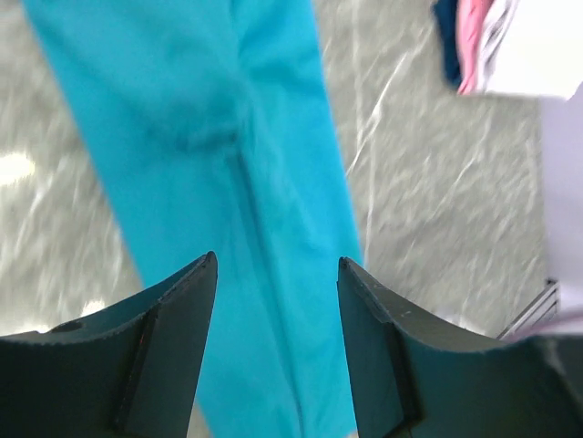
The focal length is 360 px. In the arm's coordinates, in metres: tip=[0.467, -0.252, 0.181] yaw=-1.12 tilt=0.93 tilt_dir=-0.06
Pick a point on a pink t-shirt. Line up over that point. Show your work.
Pink t-shirt: pixel (472, 15)
Spot straight below the gripper: (173, 225)
Error right in the image ≈ 0.327 m
Error up in the image ≈ 0.225 m
Image right, in the arm's axes = (cos(yaw), sin(yaw)) = (cos(-1.12), sin(-1.12)) = (0.436, -0.900)
Image up, in the arm's axes = (-sin(yaw), cos(yaw)) = (0.900, 0.436)
Move = error right × image right + error up × image up = 0.327 × (0.436, -0.900) + 0.225 × (0.900, 0.436) = (0.345, -0.196) m
Goal = tip + move = (0.467, -0.252) + (0.345, -0.196) = (0.812, -0.448) m
Distance to move = √(0.345² + (-0.196)²) = 0.397 m
Already lined up (within 0.02 m)? 0.397 ≥ 0.02, so no
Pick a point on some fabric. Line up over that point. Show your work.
Fabric: pixel (197, 98)
Spot straight below the gripper: (173, 225)
Error right in the image ≈ 0.018 m
Error up in the image ≈ 0.098 m
Image right, in the arm's axes = (cos(yaw), sin(yaw)) = (cos(-1.12), sin(-1.12)) = (0.436, -0.900)
Image up, in the arm's axes = (-sin(yaw), cos(yaw)) = (0.900, 0.436)
Move = error right × image right + error up × image up = 0.018 × (0.436, -0.900) + 0.098 × (0.900, 0.436) = (0.096, 0.027) m
Goal = tip + move = (0.467, -0.252) + (0.096, 0.027) = (0.563, -0.225) m
Distance to move = √(0.096² + 0.027²) = 0.100 m
Already lined up (within 0.02 m)? 0.100 ≥ 0.02, so no
